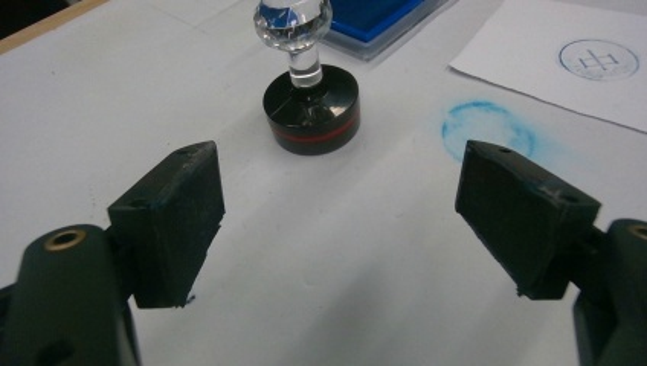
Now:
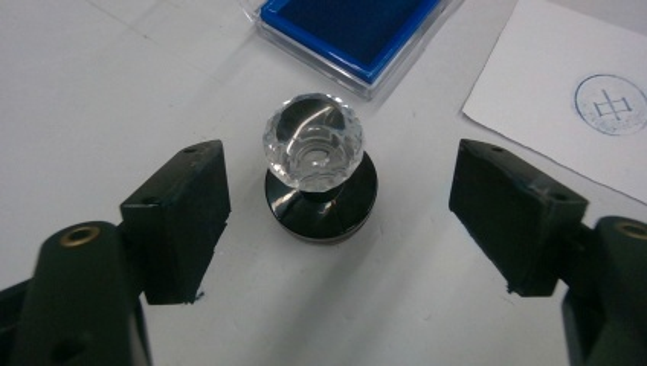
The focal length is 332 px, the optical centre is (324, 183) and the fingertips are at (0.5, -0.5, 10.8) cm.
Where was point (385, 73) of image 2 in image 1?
[381, 39]
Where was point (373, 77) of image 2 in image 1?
[369, 38]
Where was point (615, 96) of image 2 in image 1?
[601, 54]
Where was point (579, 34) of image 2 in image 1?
[562, 15]
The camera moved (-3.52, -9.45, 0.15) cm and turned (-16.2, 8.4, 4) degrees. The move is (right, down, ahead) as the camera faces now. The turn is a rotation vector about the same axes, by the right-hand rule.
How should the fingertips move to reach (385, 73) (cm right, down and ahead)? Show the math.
In image 1: (381, 39)
Lens distortion: small
Without the rotation = (381, 39) rotated by (16.2, -8.4, -4) degrees = (322, -92)
Disparity in y = -92 − 73 = -165 px
Pixels from centre = -92 − 183 = -275 px
Depth = (focal length × move down − pixels from centre × move ahead) / disparity = (332 × (-9.45) − (-275) × 0.15) / (-165) = (-3137.4 − (-41.25)) / (-165) = -3096.15 / (-165) = 18.8 cm
Right of the camera = (x − centre x) × depth / focal length = (385 − 324) × 18.8 / 332 = 3.5 cm
Down from the camera = (y − centre y) × depth / focal length = (73 − 183) × 18.8 / 332 = -6.2 cm
From the fingertips = (right, down, depth) − fingertips = (3.5, -6.2, 18.8) − (0.5, -0.5, 10.8) = (3.0, -5.7, 8.0) cm
Would closing now pinch that exact spot? no
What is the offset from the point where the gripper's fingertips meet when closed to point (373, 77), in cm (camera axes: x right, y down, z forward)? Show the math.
In image 1: (369, 38)
Lens distortion: small
Without the rotation = (369, 38) rotated by (16.2, -8.4, -4) degrees = (308, -93)
Disparity in y = -93 − 77 = -170 px
Pixels from centre = -93 − 183 = -276 px
Depth = (focal length × move down − pixels from centre × move ahead) / disparity = (332 × (-9.45) − (-276) × 0.15) / (-170) = (-3137.4 − (-41.4)) / (-170) = -3096 / (-170) = 18.2 cm
Right of the camera = (x − centre x) × depth / focal length = (373 − 324) × 18.2 / 332 = 2.7 cm
Down from the camera = (y − centre y) × depth / focal length = (77 − 183) × 18.2 / 332 = -5.8 cm
From the fingertips = (right, down, depth) − fingertips = (2.7, -5.8, 18.2) − (0.5, -0.5, 10.8) = (2.2, -5.3, 7.4) cm
Would closing now pinch that exact spot? no
